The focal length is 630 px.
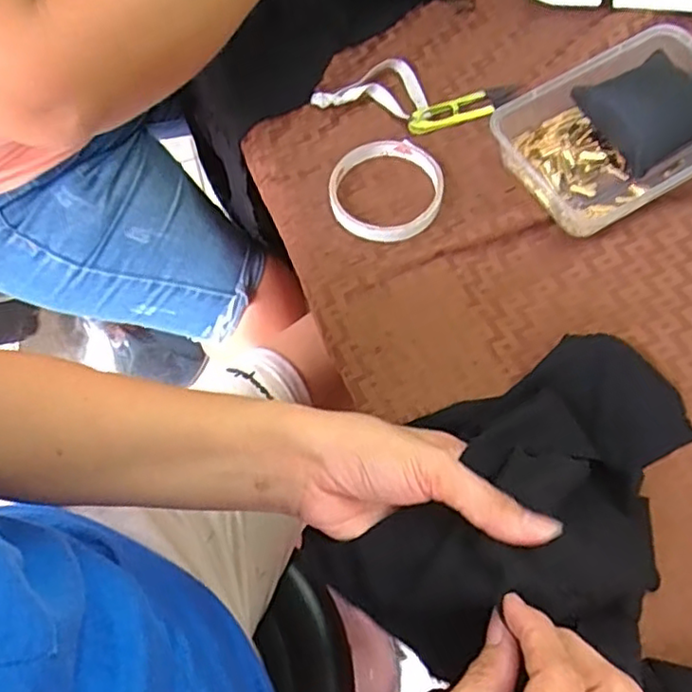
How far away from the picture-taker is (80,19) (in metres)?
0.371

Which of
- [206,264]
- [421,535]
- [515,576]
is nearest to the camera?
[515,576]

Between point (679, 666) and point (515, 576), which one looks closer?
point (515, 576)

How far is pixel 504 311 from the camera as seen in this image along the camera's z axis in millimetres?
446

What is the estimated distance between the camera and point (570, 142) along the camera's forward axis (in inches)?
18.89

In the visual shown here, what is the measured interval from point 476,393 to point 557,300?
102mm

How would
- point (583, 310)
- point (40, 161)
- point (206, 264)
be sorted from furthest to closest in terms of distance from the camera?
point (206, 264) > point (40, 161) > point (583, 310)

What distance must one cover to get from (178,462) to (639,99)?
40.6cm

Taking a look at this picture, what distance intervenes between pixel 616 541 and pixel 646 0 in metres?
0.455

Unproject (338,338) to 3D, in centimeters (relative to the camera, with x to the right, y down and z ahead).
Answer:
(-0.5, -0.5, 43.3)

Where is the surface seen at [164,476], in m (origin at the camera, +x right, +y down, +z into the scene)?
(-0.092, 0.066, 0.318)

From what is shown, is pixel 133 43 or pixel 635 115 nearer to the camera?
pixel 133 43

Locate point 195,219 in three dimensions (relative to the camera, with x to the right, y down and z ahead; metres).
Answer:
(-0.166, -0.139, 0.690)

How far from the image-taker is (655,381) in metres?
0.411

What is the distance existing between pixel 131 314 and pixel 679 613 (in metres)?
0.580

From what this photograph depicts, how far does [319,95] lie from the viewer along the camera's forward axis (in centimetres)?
50.6

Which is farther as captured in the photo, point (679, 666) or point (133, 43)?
point (133, 43)

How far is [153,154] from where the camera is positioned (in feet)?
2.334

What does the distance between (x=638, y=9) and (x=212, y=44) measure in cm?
35.8

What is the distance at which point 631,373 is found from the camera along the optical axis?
0.408 m

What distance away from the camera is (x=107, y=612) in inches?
13.41

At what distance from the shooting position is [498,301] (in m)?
0.450

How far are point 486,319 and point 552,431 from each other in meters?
0.103
